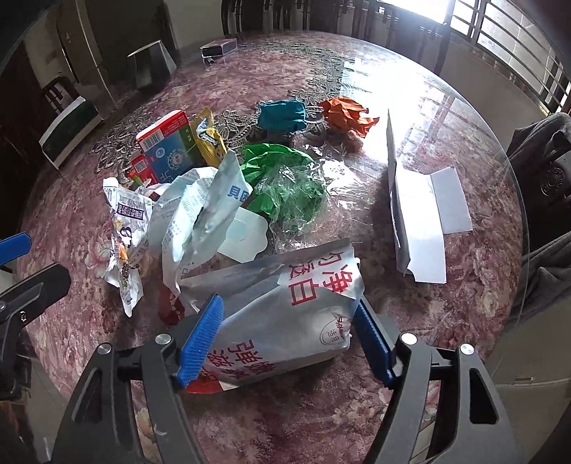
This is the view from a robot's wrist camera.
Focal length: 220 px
Relative to the camera, point 117,332 sits at a depth of 0.141 metres.
Relative to the camera, point 145,261 sits at a depth of 0.168 metres.
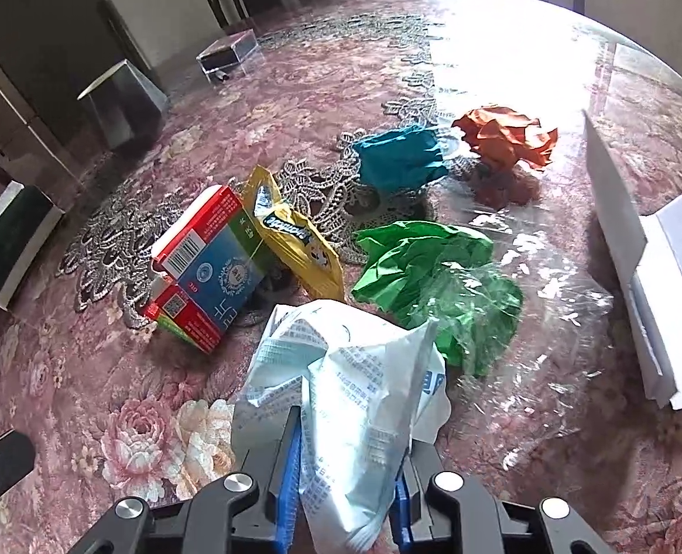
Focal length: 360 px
Relative to the camera, point 597,158 sits at a depth of 0.130 metres.
Relative to the camera, point 58,142 sits at a depth of 1.077 metres.
